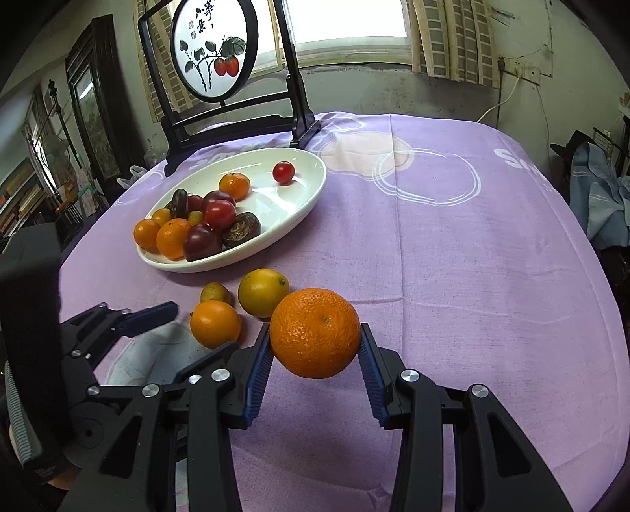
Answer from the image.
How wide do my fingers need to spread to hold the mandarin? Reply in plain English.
Something like 4.2 cm.
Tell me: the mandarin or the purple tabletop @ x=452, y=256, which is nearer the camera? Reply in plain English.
The nearer one is the mandarin.
